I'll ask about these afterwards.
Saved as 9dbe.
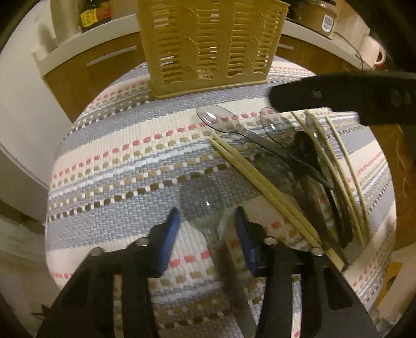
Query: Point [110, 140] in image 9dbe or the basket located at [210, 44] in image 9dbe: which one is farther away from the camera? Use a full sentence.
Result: Of the pair point [110, 140] in image 9dbe and the basket located at [210, 44] in image 9dbe, the one farther out is point [110, 140] in image 9dbe.
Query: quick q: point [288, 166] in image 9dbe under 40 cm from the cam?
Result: Yes.
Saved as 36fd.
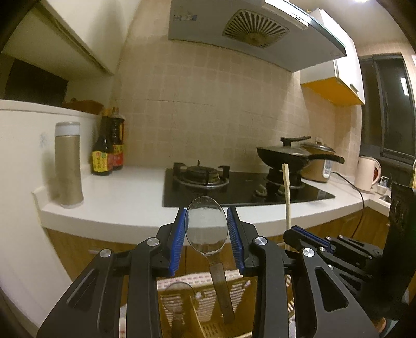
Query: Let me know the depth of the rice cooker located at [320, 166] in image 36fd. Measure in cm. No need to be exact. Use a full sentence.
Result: Along the camera's viewing axis, the rice cooker located at [320, 166] in image 36fd is 84 cm out.
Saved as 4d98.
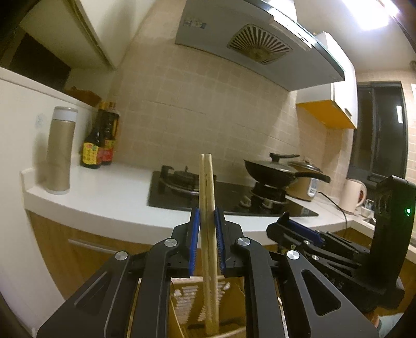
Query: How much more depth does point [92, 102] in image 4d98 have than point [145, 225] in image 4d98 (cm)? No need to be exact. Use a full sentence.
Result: The additional distance from the camera to point [92, 102] in image 4d98, beyond point [145, 225] in image 4d98, is 26 cm.
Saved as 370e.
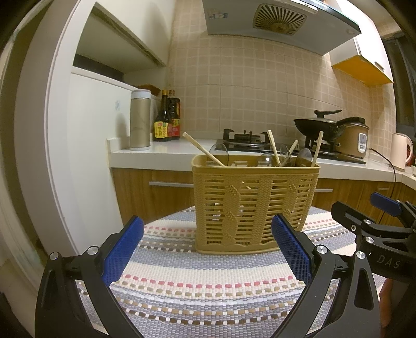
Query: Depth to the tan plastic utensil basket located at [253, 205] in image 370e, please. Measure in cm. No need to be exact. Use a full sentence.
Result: In camera coordinates, the tan plastic utensil basket located at [253, 205] in image 370e has a depth of 20 cm.
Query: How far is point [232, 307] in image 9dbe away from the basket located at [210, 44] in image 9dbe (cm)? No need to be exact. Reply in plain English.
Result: Straight-line distance, point [232, 307] in image 9dbe to the basket located at [210, 44] in image 9dbe: 26 cm.
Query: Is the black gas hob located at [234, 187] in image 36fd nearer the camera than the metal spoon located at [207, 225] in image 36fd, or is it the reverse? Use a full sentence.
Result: Between the black gas hob located at [234, 187] in image 36fd and the metal spoon located at [207, 225] in image 36fd, the one that comes first in depth is the metal spoon.
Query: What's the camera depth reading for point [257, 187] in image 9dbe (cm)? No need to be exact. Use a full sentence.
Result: From the lens, point [257, 187] in image 9dbe is about 14 cm away.
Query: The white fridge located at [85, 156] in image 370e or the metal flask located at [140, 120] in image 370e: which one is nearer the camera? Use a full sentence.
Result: The nearer to the camera, of the white fridge located at [85, 156] in image 370e and the metal flask located at [140, 120] in image 370e, is the white fridge.
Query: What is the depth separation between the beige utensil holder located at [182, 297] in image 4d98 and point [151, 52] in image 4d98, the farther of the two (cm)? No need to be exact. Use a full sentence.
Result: Taking the beige utensil holder located at [182, 297] in image 4d98 as the reference, point [151, 52] in image 4d98 is farther away by 55 cm.
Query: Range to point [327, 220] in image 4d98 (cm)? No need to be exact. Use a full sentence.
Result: Measured from the camera, point [327, 220] in image 4d98 is 57 cm away.
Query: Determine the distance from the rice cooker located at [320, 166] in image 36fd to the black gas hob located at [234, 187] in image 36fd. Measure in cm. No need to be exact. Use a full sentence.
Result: The distance of the rice cooker located at [320, 166] in image 36fd from the black gas hob located at [234, 187] in image 36fd is about 67 cm.
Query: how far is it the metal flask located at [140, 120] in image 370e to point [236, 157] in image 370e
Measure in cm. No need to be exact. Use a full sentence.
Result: The vector from the metal flask located at [140, 120] in image 370e to point [236, 157] in image 370e has a length of 37 cm.
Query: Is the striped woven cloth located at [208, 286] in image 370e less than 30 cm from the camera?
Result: Yes.
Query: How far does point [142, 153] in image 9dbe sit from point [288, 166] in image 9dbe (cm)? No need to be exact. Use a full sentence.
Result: The vector from point [288, 166] in image 9dbe to point [142, 153] in image 9dbe has a length of 15 cm.
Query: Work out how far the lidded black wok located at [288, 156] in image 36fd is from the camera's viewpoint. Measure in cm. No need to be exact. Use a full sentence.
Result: The depth at the lidded black wok located at [288, 156] in image 36fd is 61 cm.
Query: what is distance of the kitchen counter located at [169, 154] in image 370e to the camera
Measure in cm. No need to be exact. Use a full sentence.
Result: Looking through the camera, the kitchen counter located at [169, 154] in image 370e is about 44 cm away.
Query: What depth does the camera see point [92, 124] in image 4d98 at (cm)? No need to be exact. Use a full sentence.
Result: Point [92, 124] in image 4d98 appears at a camera distance of 56 cm.
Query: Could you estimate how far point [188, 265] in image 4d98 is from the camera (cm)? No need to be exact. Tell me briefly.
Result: The depth at point [188, 265] in image 4d98 is 7 cm.
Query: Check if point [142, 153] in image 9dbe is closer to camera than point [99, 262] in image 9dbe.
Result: No.
